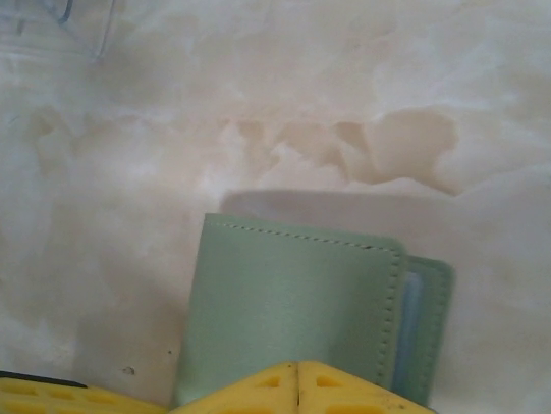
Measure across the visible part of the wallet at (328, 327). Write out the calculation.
True span: about 8.1 cm
Endpoints: (189, 308), (439, 342)
Apparent span = sqrt((439 - 189)^2 + (342 - 308)^2) = 252 px
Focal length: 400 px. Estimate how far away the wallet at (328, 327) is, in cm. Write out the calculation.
Depth = focal length * true span / apparent span = 400 * 8.1 / 252 = 12.9 cm
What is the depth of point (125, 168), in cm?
15.9
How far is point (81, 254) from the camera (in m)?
0.161
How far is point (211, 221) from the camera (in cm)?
13.4
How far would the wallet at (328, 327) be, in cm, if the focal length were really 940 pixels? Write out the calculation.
Depth = focal length * true span / apparent span = 940 * 8.1 / 252 = 30.2 cm
